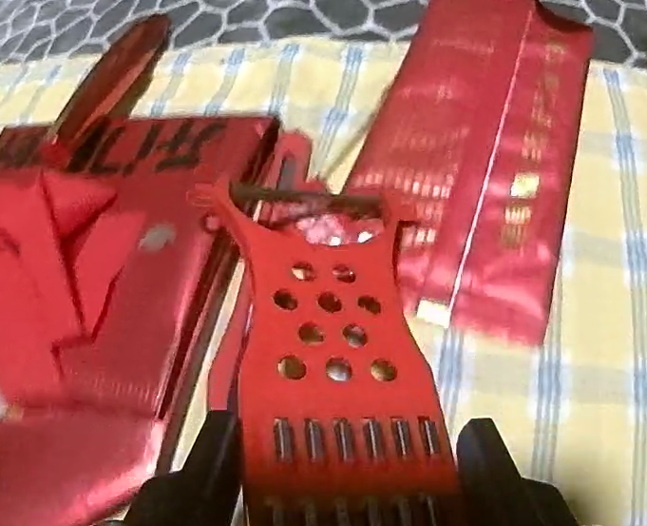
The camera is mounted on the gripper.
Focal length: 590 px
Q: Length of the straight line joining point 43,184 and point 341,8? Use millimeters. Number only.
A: 169
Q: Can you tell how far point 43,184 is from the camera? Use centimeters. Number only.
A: 19
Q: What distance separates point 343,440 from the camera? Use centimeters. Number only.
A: 11
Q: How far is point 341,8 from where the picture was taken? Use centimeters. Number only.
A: 28
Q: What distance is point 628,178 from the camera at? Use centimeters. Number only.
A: 19
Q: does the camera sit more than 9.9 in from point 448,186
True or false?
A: False.
